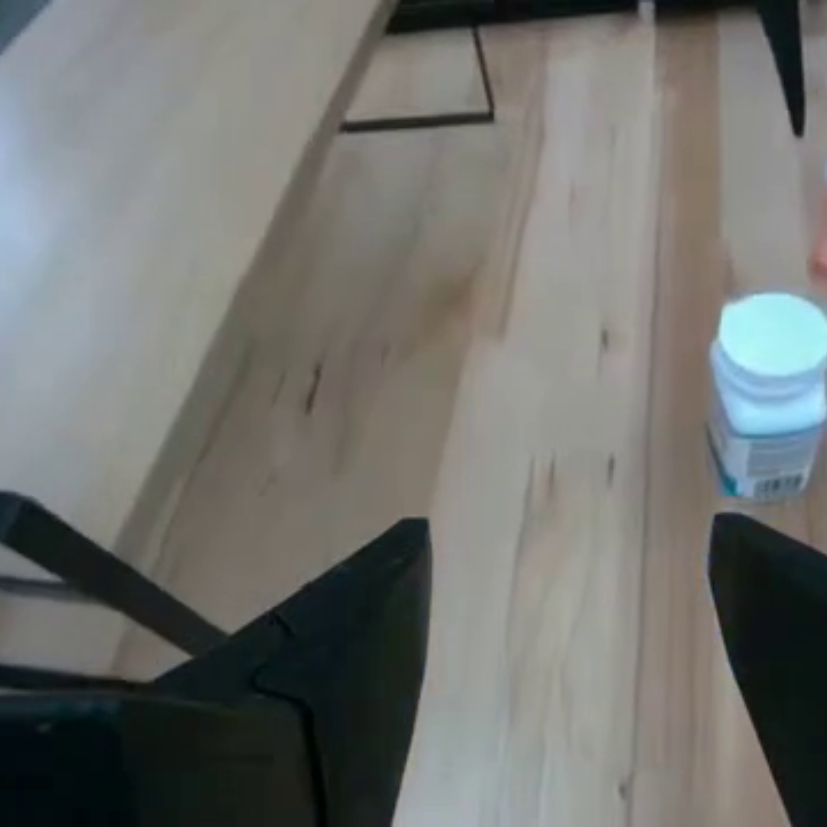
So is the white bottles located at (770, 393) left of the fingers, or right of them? right
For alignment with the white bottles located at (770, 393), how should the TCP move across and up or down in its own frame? Go 8.4 centimeters right and 2.4 centimeters down.
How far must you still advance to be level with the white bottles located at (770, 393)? Around 15.2 centimeters forward.
